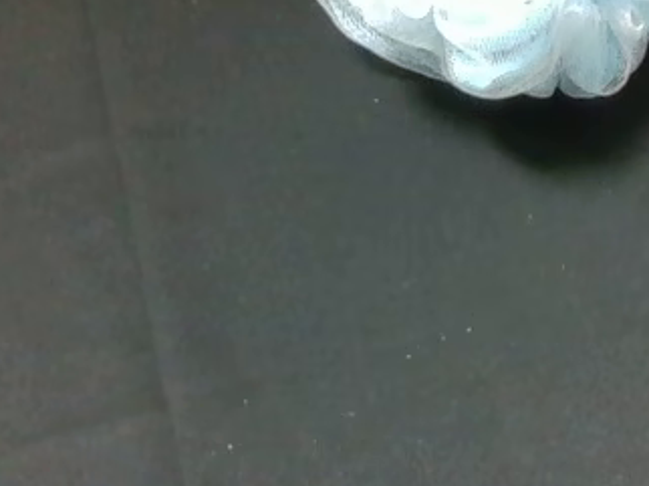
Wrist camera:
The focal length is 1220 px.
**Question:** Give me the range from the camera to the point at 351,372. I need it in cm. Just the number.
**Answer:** 39.4

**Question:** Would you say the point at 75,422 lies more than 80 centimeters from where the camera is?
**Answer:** Nope

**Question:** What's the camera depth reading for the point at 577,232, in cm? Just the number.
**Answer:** 41.7

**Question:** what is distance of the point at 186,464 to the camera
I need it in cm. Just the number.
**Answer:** 38.1

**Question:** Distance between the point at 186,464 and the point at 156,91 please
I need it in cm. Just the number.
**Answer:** 15.4

